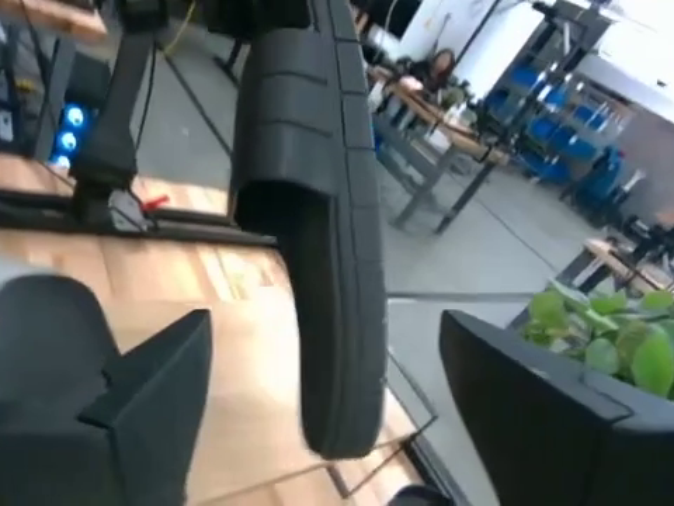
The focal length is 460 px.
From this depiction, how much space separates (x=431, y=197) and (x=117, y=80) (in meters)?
3.735

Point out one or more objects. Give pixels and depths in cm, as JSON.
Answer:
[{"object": "airborne slide", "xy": [319, 224], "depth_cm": 21.4}]

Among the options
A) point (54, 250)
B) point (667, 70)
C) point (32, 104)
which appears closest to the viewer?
point (54, 250)

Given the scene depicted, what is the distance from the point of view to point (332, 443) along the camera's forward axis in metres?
0.209

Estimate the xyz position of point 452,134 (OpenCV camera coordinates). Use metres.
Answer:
(0.857, -0.889, 3.498)

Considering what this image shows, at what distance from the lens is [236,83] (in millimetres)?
4496

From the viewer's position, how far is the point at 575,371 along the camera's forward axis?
0.078 meters

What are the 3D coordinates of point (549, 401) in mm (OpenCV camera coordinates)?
(32, 22, 72)

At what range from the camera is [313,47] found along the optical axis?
0.716 ft

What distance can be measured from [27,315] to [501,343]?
1.144 ft

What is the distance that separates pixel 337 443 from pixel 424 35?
4841 millimetres

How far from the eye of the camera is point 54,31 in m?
1.296

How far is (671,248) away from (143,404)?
12.009 feet

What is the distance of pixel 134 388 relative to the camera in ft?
0.216

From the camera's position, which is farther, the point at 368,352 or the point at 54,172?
the point at 54,172

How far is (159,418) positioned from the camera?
7.1 cm

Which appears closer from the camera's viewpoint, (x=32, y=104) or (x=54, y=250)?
(x=54, y=250)

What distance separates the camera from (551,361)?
0.081 m
